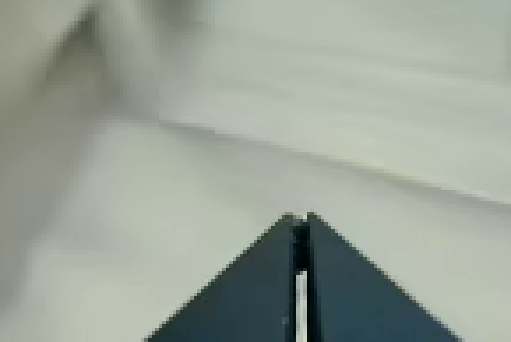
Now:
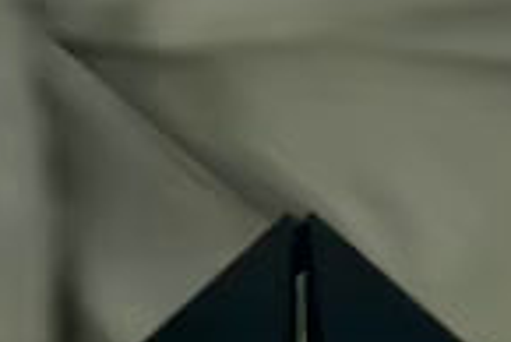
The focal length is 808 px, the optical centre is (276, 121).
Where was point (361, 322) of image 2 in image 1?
on the gripper
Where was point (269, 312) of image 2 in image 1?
on the gripper
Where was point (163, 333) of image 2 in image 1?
on the gripper
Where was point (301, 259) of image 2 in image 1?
on the gripper
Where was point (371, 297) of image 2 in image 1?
on the gripper
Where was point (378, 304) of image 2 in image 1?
on the gripper
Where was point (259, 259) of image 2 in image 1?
on the gripper
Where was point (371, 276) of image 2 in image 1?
on the gripper
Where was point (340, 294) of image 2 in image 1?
on the gripper
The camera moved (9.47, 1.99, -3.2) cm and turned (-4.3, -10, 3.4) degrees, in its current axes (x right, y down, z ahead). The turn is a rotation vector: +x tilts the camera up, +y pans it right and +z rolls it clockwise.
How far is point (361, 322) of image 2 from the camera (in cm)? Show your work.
In image 1: it moves with the camera, so can't triangulate
Estimated depth ≈ 11.5 cm
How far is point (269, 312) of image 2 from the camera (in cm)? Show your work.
In image 1: it moves with the camera, so can't triangulate
Estimated depth ≈ 12.0 cm
